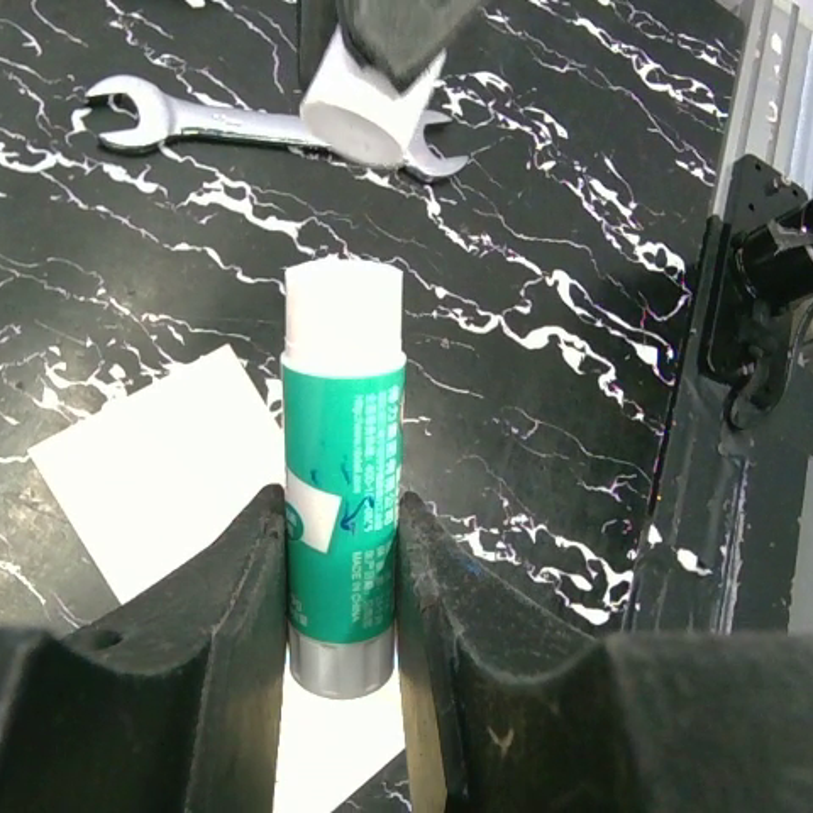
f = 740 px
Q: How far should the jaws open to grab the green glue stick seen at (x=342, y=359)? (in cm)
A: 1.8
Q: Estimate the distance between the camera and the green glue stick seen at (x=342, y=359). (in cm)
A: 10.6
